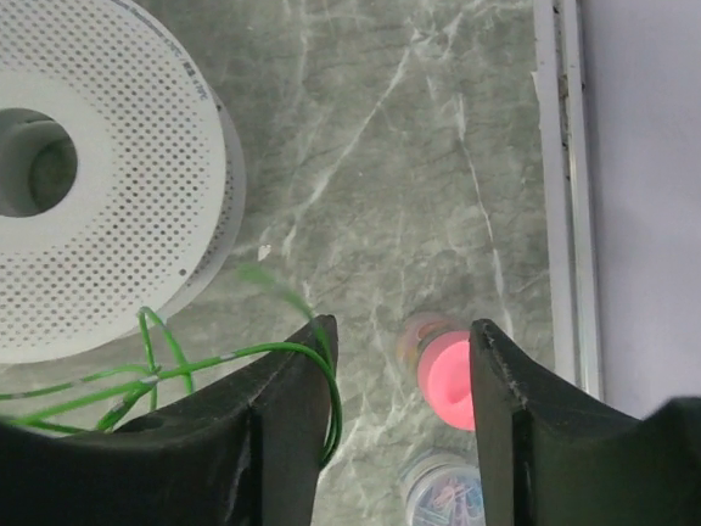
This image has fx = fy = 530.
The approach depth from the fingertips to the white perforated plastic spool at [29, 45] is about 6.6in.
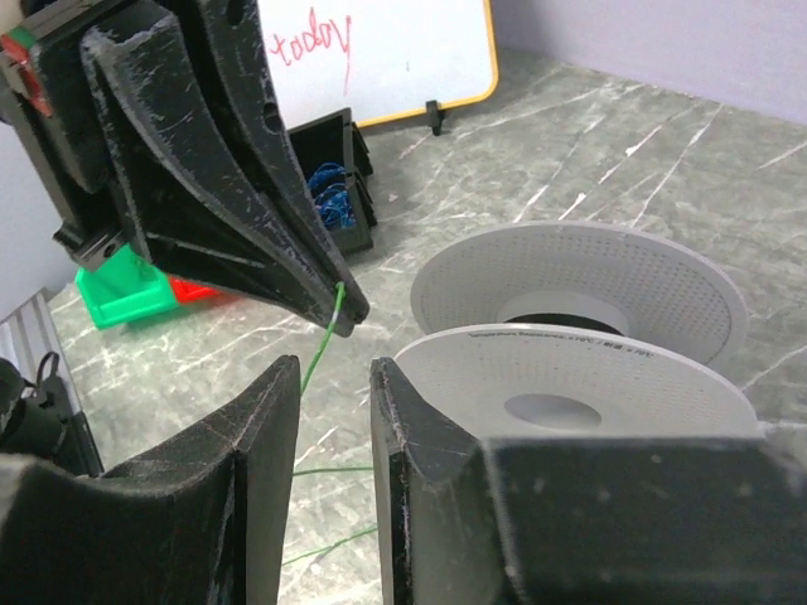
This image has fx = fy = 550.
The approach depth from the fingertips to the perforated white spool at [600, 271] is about 4.8in.
